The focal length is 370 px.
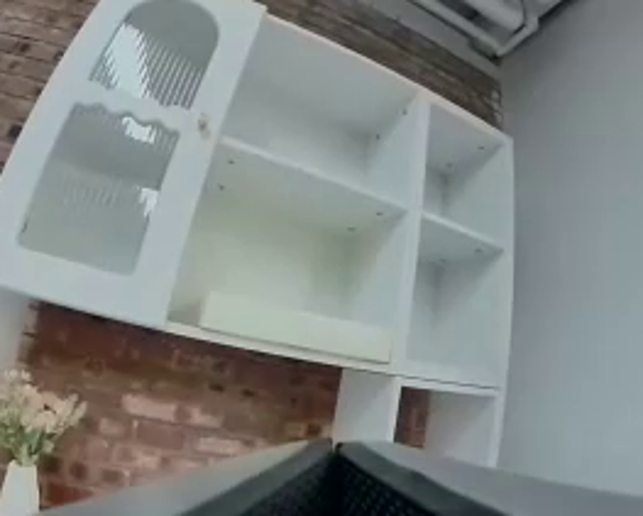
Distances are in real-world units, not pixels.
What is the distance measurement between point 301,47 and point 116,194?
521 mm

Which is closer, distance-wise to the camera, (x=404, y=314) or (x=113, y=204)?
(x=113, y=204)

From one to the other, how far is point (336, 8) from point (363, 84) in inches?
25.81

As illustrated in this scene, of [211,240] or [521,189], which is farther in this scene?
[521,189]

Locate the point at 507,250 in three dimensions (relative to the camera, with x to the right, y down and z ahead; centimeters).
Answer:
(45.2, -1.9, 83.7)

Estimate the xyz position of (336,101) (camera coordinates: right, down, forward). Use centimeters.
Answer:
(3.6, -40.7, 91.6)

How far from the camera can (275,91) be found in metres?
0.913

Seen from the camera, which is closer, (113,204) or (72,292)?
(72,292)

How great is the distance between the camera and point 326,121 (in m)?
0.989

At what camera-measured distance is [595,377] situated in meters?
0.849

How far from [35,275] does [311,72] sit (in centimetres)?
70.9

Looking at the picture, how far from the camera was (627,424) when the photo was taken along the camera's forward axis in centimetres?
72.7

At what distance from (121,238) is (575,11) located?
184.1 cm

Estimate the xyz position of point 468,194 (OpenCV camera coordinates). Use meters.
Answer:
(0.426, -0.187, 1.019)

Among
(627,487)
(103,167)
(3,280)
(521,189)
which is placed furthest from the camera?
(521,189)

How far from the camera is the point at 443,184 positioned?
3.709 ft

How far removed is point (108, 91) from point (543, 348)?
128.1 centimetres

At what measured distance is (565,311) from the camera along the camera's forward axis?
3.265ft

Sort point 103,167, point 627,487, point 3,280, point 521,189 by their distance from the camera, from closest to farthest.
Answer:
point 3,280 → point 103,167 → point 627,487 → point 521,189

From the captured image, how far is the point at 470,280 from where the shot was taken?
910 mm

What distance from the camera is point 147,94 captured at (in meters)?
0.557

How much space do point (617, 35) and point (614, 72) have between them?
172mm

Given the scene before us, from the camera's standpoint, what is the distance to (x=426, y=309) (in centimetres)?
99.8
